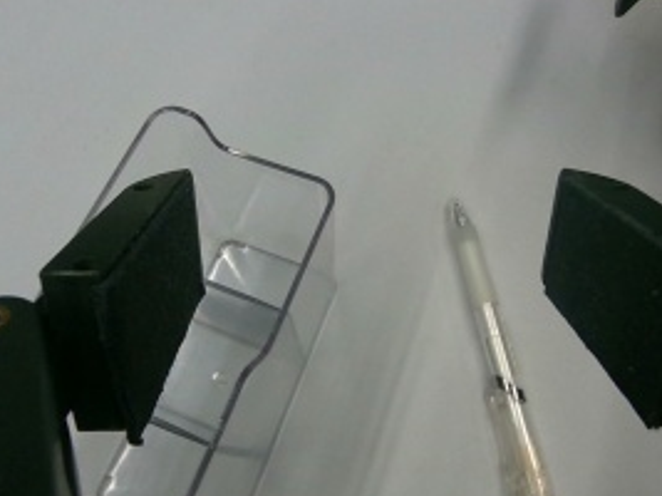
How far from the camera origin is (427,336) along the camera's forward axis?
0.24 m

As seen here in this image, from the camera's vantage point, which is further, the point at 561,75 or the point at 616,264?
the point at 561,75

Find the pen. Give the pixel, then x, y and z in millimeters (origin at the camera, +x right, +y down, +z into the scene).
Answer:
[499,373], at (74, 54, 235)

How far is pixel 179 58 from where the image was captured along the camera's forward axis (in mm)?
307

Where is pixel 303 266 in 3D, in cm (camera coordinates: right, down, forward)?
(-0.8, 0.6, 16.4)

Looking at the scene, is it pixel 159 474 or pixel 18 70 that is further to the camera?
pixel 18 70

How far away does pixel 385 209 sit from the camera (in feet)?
0.88

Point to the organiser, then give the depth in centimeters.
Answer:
[221,333], 24.7 centimeters

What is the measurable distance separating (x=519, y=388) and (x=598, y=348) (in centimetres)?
15.1

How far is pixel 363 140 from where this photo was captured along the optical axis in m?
0.28

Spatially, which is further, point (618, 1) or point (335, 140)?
point (335, 140)

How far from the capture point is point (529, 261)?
25.5 cm

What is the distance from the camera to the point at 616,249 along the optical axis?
8.8cm

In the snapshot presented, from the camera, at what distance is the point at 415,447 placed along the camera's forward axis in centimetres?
22.6

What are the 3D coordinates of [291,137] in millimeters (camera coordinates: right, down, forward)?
(-21, -59, 285)

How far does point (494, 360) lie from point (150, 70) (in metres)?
0.24

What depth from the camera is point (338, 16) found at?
314 mm

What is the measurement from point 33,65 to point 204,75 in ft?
0.33

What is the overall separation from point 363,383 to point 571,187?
15.7 centimetres
